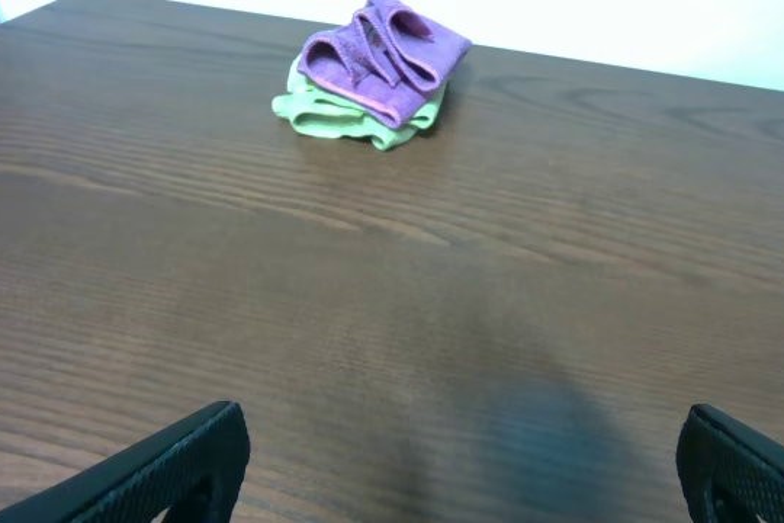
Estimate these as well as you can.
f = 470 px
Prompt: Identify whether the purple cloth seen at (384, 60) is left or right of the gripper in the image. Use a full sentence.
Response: Horizontally, the purple cloth seen at (384, 60) is offset from the gripper to the left.

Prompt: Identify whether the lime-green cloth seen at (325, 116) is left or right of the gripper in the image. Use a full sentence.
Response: Horizontally, the lime-green cloth seen at (325, 116) is offset from the gripper to the left.

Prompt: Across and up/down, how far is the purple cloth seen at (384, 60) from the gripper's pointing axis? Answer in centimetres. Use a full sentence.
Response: The alignment correction needed for the purple cloth seen at (384, 60) in the gripper's frame is 5.8 centimetres left and 5.2 centimetres up.

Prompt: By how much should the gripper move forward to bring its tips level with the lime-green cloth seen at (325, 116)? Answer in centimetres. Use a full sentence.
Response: Counting only the direction the gripper points, the lime-green cloth seen at (325, 116) is ahead of the jaw tips by 32.0 centimetres.

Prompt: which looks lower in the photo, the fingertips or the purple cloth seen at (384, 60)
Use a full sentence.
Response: The fingertips are lower in the photo.

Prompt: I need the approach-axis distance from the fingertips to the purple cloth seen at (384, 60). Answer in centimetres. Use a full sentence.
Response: Projected onto the approach axis, the distance from the fingertips to the purple cloth seen at (384, 60) comes to 32.3 centimetres.

